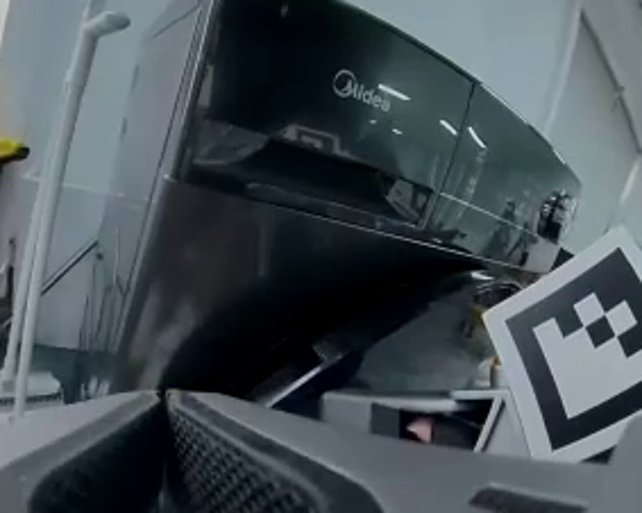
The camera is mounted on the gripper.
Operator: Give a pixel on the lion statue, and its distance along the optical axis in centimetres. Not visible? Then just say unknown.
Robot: unknown
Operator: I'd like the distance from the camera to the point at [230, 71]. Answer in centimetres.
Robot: 17.6
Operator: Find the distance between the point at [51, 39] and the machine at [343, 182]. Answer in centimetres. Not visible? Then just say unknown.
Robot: 85.5
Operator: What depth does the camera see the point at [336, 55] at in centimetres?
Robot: 20.4
